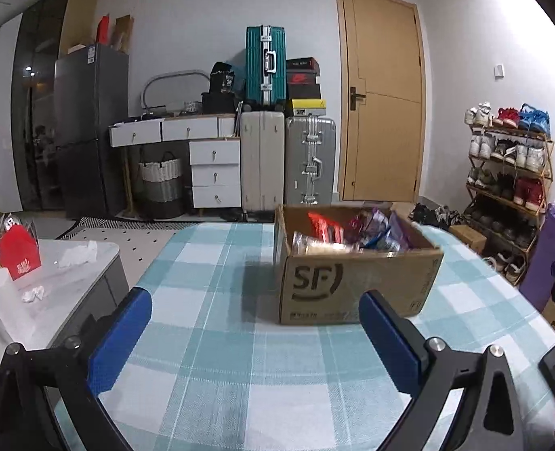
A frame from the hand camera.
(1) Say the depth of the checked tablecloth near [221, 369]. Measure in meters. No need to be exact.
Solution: 0.22
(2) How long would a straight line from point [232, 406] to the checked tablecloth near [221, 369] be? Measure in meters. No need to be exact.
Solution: 0.05
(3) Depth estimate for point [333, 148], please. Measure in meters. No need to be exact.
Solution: 1.65
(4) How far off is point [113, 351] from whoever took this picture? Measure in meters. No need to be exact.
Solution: 0.06
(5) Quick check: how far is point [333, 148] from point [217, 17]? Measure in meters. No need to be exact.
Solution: 1.61
